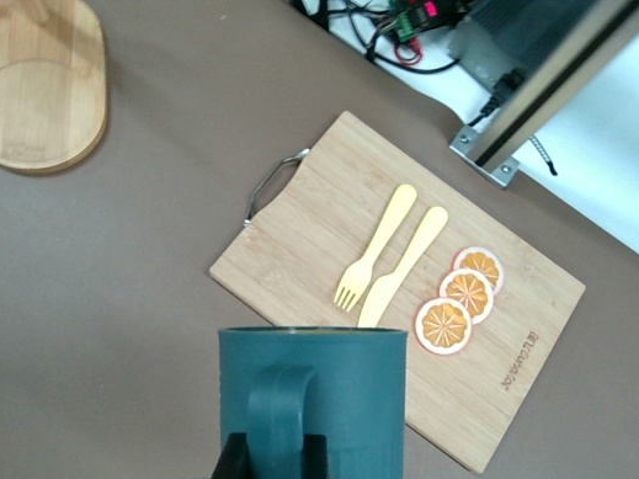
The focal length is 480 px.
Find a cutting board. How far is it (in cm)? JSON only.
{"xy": [286, 261], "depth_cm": 47.7}
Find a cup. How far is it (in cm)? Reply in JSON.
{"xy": [292, 382], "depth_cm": 14.9}
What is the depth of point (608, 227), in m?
0.566
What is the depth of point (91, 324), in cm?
45.1
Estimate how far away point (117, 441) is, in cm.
43.0
